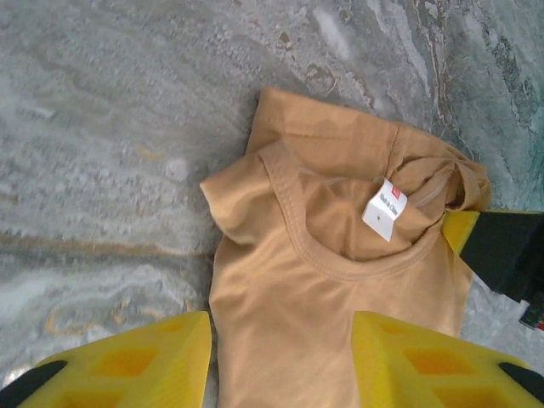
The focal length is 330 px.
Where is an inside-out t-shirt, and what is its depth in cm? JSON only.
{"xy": [301, 263], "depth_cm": 18.0}
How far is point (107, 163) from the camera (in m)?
0.13
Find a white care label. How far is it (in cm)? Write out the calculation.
Position in the image: (386, 206)
Edges: (375, 229), (396, 187)
Span in the image = sqrt((396 - 375)^2 + (229 - 187)^2) = 47 px
Real span ≈ 3.1 cm
Distance from the camera = focal length * real span / span in the image = 330 * 3.1 / 47 = 21.8 cm
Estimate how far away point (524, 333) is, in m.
0.45
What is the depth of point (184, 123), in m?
0.14
